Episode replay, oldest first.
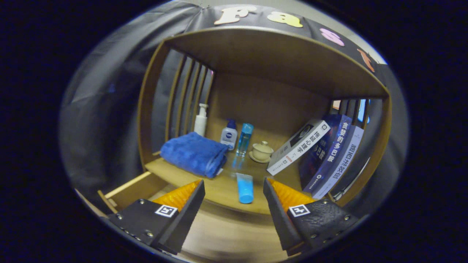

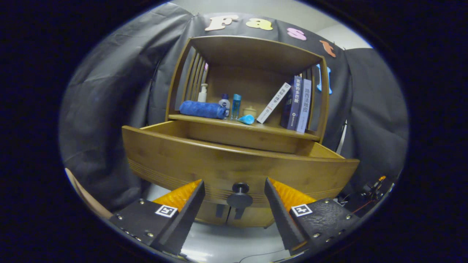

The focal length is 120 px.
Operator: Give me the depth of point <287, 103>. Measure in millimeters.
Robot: 493
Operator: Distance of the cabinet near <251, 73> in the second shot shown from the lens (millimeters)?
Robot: 615
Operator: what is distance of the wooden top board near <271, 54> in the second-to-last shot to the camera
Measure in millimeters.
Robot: 222
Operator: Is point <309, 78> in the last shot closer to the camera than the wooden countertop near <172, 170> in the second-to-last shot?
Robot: No.
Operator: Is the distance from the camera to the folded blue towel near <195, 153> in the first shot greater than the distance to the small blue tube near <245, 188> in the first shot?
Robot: Yes.
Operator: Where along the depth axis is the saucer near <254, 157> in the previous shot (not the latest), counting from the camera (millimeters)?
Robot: 417
